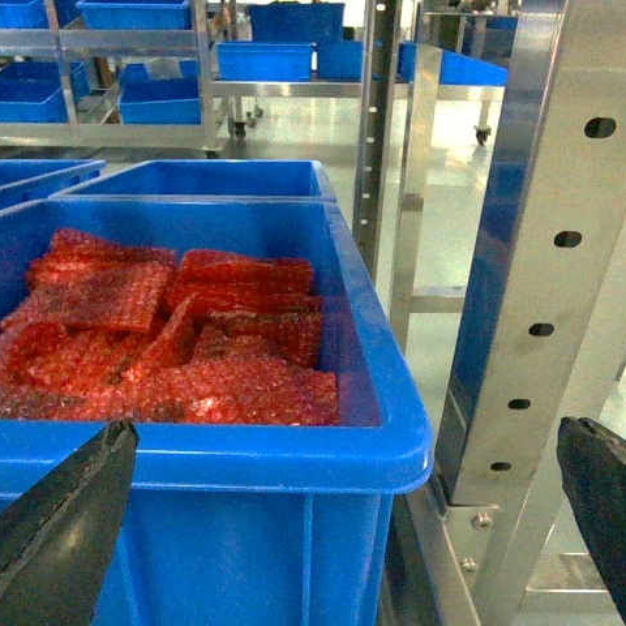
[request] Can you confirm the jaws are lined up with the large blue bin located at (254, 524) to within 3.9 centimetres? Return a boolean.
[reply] False
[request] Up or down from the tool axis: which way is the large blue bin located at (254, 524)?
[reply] Down.
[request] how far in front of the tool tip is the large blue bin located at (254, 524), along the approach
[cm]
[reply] ~5.0 centimetres.
